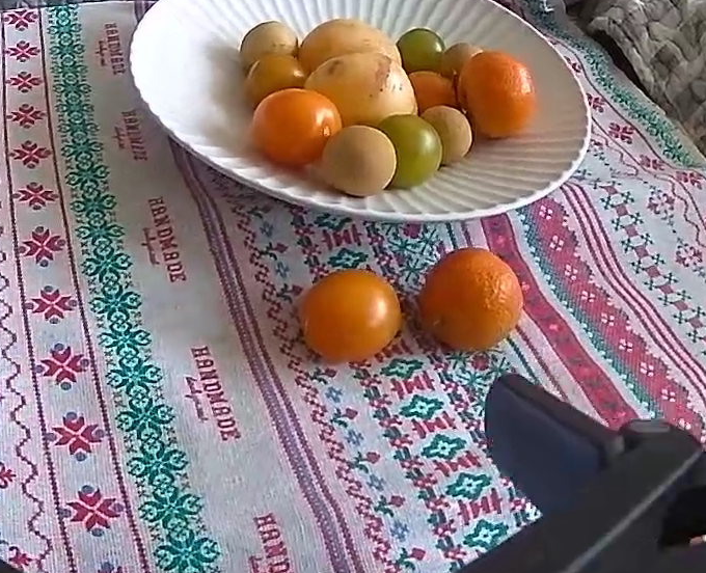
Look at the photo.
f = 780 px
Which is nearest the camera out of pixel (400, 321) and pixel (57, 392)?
pixel (57, 392)
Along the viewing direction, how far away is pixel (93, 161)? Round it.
32cm
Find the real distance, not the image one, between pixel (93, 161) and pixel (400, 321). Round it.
15cm
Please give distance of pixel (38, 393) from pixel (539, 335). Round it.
19cm
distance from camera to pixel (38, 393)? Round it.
24cm
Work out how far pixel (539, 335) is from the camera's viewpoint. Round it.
30cm
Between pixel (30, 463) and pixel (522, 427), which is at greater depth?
pixel (30, 463)
